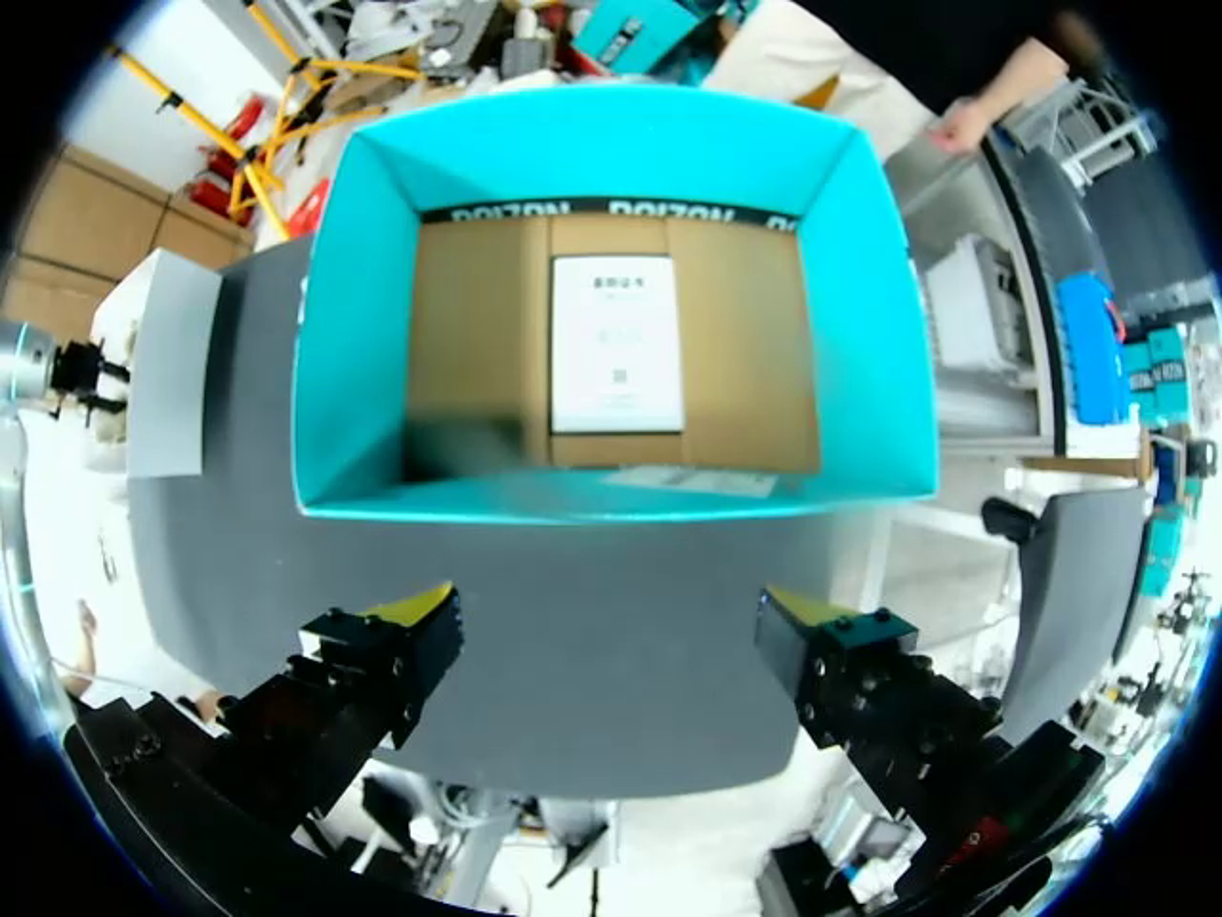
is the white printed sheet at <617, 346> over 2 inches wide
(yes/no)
yes

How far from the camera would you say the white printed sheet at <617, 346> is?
around 13.6 inches

